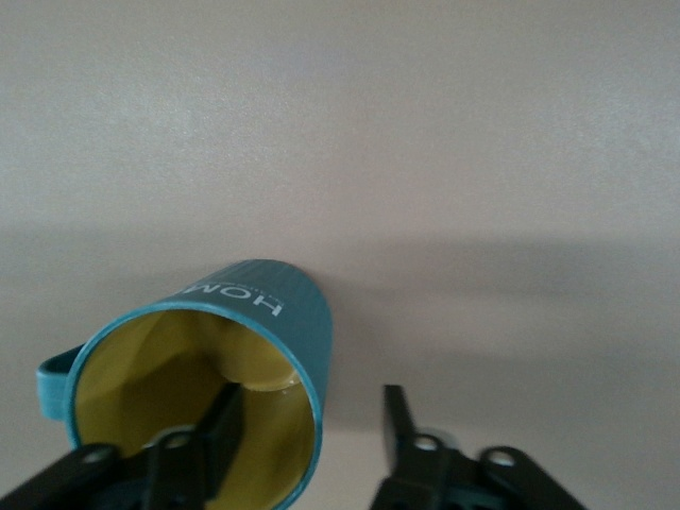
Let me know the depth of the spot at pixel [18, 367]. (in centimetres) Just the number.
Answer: 23.8
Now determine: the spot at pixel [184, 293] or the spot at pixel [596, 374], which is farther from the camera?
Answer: spot at pixel [596, 374]
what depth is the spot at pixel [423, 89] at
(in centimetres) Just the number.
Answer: 20.2
